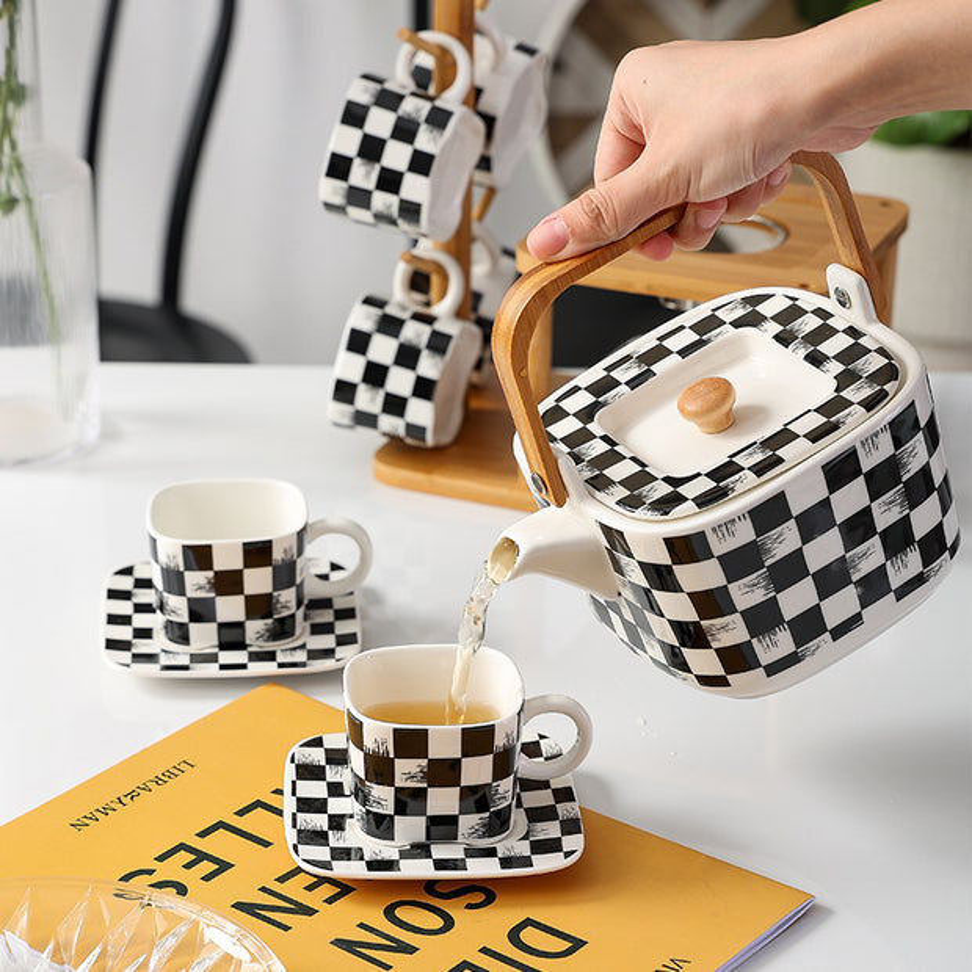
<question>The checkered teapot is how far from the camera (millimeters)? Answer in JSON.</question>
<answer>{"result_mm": 910}</answer>
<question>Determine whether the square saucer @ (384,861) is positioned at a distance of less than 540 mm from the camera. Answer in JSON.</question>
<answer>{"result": false}</answer>
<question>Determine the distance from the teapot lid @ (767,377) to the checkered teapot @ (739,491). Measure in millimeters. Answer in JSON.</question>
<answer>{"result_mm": 82}</answer>
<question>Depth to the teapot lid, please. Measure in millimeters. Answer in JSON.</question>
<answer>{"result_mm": 975}</answer>
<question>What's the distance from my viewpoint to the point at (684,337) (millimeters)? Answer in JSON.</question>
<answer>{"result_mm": 1020}</answer>
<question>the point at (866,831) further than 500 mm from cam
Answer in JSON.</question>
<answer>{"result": true}</answer>
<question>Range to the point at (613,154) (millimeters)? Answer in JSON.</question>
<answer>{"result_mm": 1016}</answer>
